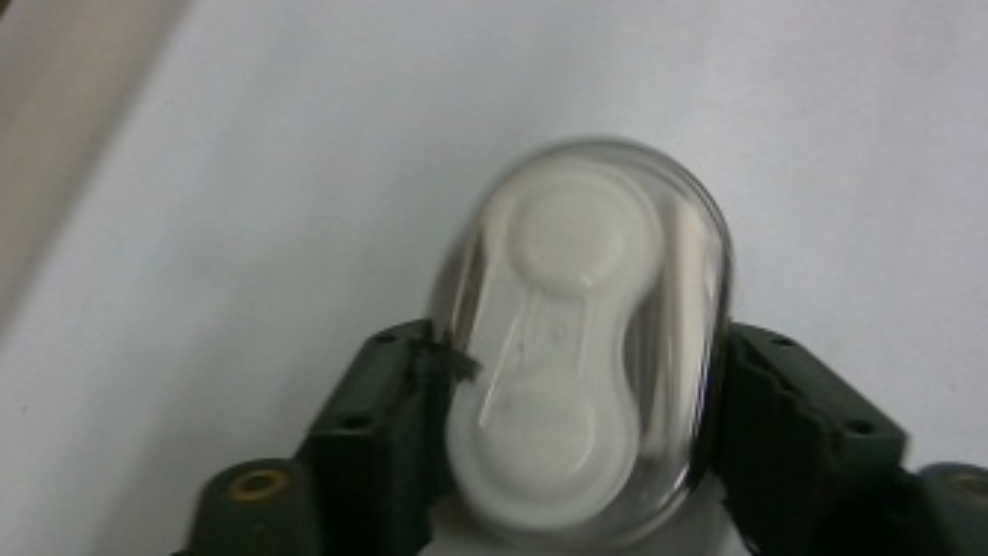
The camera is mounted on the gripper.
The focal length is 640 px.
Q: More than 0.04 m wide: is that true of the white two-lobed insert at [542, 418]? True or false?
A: false
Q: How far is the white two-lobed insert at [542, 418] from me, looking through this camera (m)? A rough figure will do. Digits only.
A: 0.08
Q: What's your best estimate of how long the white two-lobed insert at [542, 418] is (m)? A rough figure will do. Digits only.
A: 0.05
